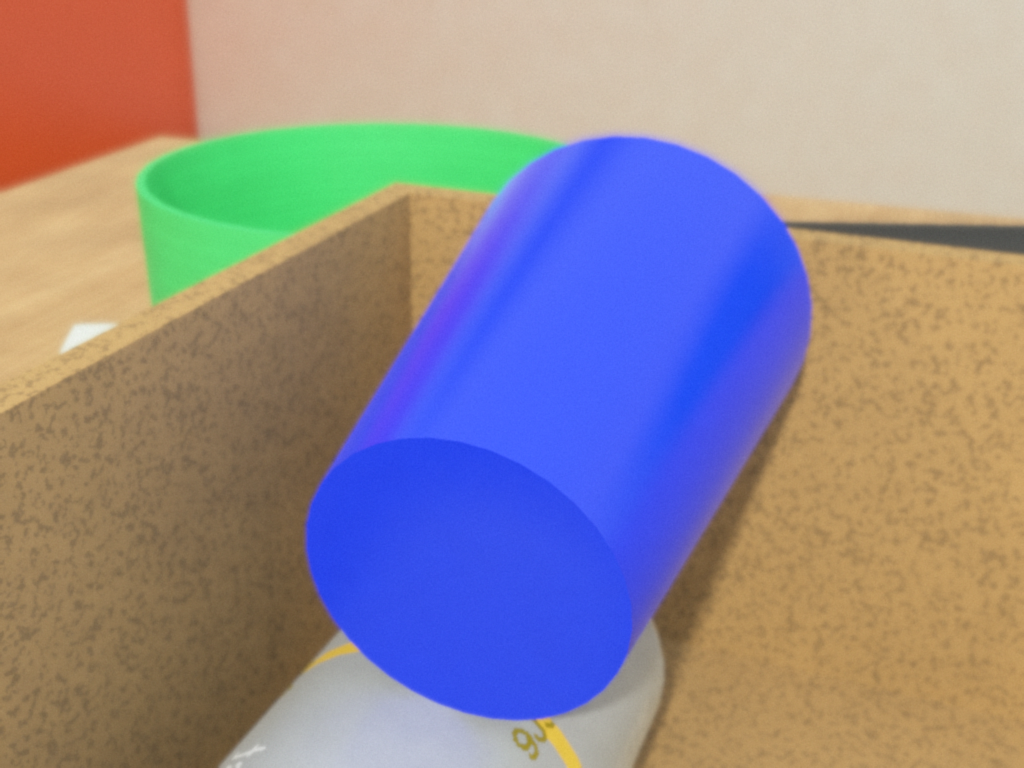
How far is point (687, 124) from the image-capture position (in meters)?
3.65

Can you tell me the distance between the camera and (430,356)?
201 mm

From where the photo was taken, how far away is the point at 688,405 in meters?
0.20

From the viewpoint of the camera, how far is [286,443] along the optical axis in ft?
0.90

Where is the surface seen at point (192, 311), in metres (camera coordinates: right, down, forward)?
(-0.060, -0.014, 0.232)

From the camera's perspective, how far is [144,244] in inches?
16.47

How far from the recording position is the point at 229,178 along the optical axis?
48.9 centimetres

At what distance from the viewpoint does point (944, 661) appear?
309 mm

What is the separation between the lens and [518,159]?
0.50 meters

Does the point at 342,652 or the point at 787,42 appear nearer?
the point at 342,652

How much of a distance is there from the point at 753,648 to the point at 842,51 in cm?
330.2

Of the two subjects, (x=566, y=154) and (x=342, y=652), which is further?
(x=566, y=154)

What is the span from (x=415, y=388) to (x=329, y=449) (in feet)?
0.35

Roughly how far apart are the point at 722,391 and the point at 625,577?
0.162ft

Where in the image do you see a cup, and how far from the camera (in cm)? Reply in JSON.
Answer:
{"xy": [561, 427], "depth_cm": 18.4}

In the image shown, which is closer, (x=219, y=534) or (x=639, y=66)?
(x=219, y=534)

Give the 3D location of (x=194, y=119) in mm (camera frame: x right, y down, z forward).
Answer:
(-1187, -989, 4580)

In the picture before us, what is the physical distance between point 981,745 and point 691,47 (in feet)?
11.37
